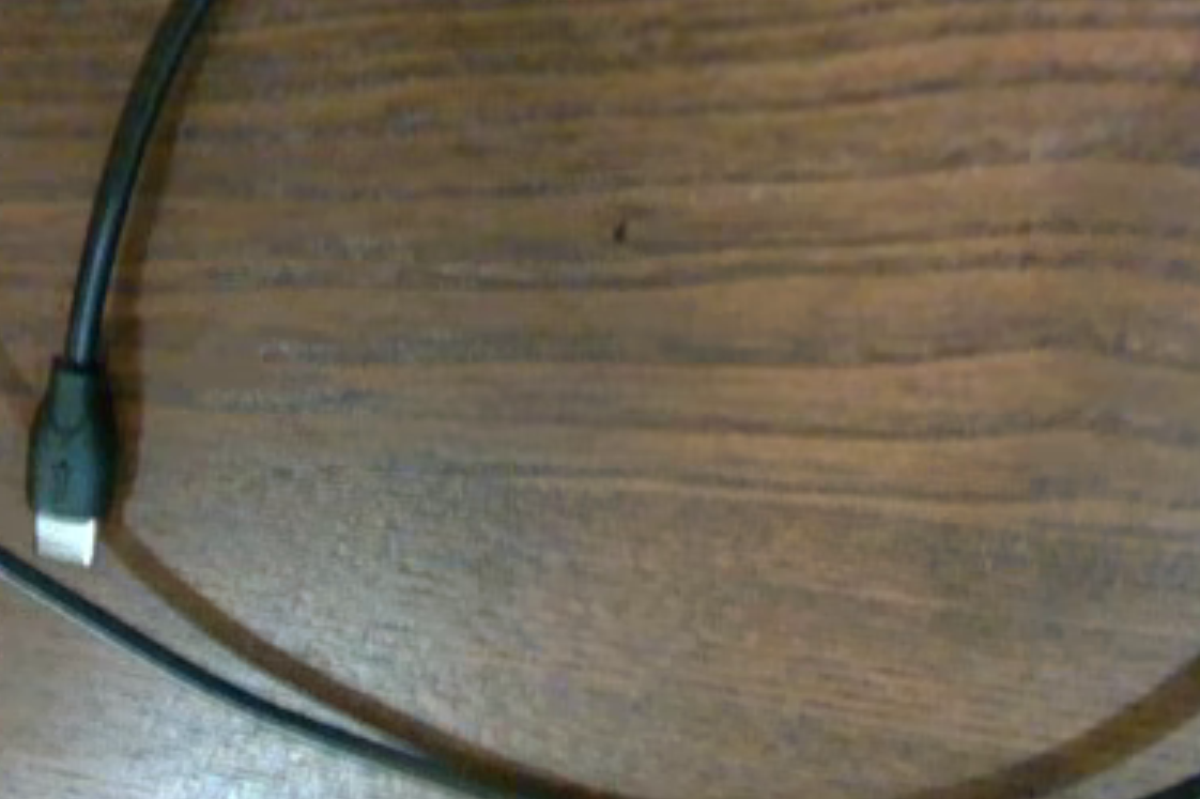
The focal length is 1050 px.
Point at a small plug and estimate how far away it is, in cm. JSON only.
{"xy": [75, 438], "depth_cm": 13.6}
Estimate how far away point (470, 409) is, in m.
0.124
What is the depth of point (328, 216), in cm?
12.2
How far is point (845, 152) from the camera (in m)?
0.103
